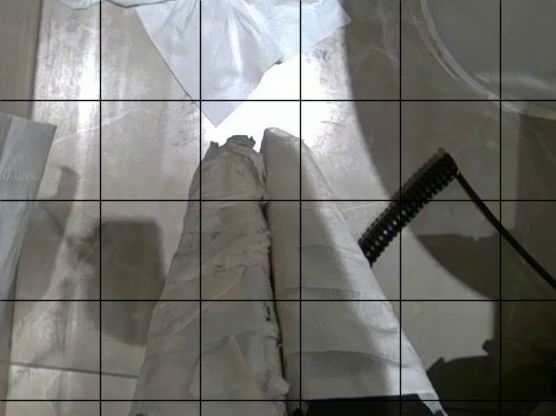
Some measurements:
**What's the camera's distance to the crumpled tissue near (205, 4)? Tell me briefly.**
Seen from the camera, the crumpled tissue near (205, 4) lies at a depth of 56.7 cm.

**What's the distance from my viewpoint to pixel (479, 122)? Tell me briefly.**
The estimated depth of pixel (479, 122) from the camera is 60.9 cm.

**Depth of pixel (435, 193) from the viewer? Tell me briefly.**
Seen from the camera, pixel (435, 193) lies at a depth of 60.8 cm.

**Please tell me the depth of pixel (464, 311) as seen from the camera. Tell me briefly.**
Along the camera's viewing axis, pixel (464, 311) is 62.0 cm out.

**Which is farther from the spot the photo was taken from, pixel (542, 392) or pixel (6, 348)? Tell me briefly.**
Checking pixel (542, 392) against pixel (6, 348), the farther from the camera turns out to be pixel (542, 392).

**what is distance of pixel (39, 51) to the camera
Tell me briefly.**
In camera coordinates, pixel (39, 51) has a depth of 55.5 cm.

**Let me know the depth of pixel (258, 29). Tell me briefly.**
From the lens, pixel (258, 29) is about 57.5 cm away.

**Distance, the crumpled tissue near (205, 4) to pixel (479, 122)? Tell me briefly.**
Going straight from the crumpled tissue near (205, 4) to pixel (479, 122) covers 27.5 cm.

